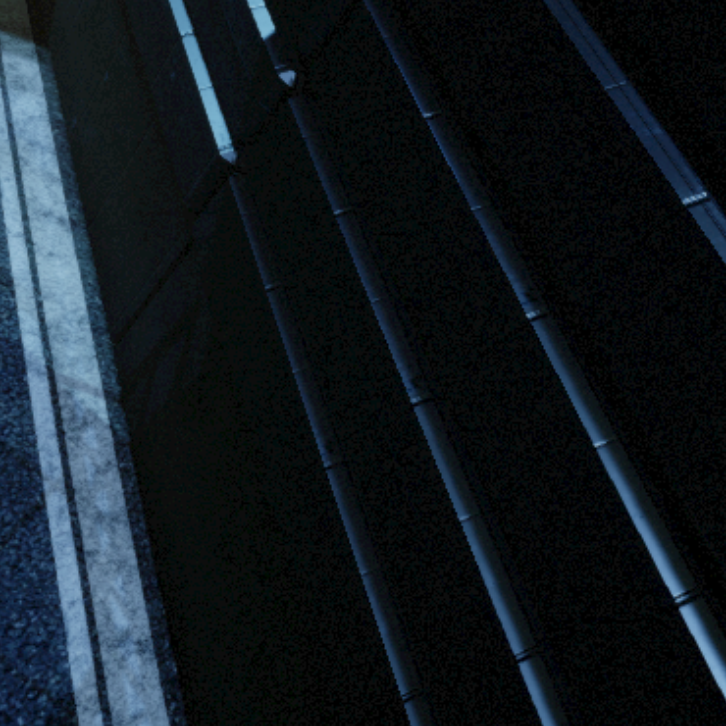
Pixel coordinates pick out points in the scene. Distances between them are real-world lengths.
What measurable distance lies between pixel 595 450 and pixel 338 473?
194cm

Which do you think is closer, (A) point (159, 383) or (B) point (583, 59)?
(B) point (583, 59)

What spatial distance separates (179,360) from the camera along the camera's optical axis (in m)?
6.35

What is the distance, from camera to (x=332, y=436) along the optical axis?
449 centimetres

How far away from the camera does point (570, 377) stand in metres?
3.11

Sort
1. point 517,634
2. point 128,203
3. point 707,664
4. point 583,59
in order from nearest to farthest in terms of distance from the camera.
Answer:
point 707,664, point 583,59, point 517,634, point 128,203

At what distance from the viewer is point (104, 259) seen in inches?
303

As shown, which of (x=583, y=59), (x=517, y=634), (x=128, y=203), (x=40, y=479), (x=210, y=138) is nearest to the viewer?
(x=583, y=59)

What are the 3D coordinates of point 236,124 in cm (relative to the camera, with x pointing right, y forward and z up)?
(-104, 538, 203)

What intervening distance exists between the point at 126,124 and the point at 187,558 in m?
4.87

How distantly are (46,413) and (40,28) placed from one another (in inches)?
251

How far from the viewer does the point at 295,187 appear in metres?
4.77

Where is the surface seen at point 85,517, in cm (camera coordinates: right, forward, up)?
(-261, 640, -146)

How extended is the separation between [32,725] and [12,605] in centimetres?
94

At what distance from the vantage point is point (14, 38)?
362 inches

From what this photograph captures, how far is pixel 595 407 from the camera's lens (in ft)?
9.99

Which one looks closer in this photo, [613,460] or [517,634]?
[613,460]

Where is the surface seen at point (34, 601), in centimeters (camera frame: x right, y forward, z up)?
(-276, 578, -202)

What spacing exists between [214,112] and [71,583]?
14.5 feet

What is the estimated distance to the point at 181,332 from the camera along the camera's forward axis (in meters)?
6.34

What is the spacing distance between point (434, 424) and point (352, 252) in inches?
52.8

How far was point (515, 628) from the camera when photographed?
332 centimetres
